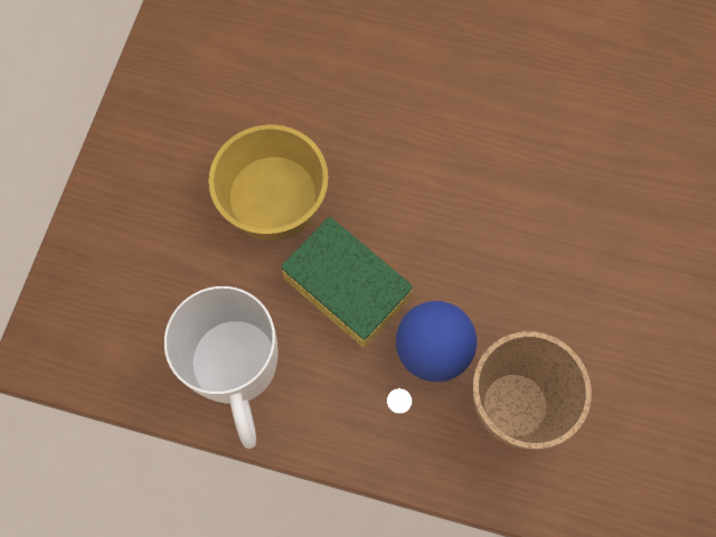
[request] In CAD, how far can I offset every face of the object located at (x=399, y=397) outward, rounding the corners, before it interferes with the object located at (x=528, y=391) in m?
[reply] About 0.056 metres.
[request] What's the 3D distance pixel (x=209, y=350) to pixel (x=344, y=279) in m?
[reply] About 0.131 metres.
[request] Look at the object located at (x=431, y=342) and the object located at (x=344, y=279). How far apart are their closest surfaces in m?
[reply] About 0.011 metres.
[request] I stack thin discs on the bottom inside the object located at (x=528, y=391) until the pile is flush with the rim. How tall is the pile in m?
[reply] About 0.074 metres.
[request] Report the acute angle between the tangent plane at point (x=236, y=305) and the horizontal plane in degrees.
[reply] About 86 deg.
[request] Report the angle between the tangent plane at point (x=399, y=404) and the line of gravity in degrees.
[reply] About 90 deg.
